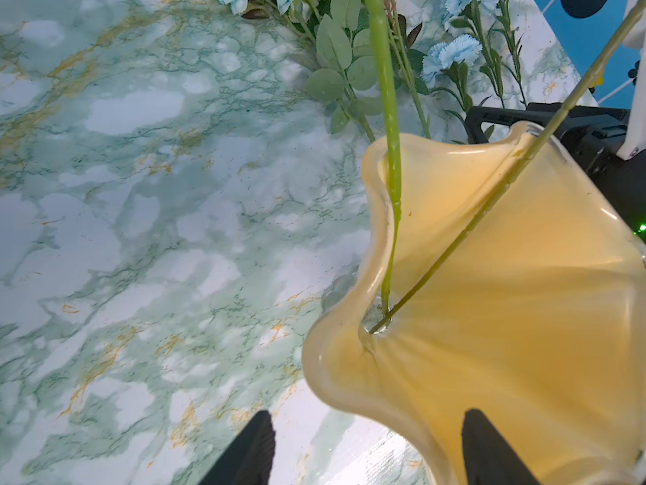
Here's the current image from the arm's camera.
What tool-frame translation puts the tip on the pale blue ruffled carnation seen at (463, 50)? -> 113 millimeters to the right, 97 millimeters up, 359 millimeters forward
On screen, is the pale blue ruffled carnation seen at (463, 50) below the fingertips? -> no
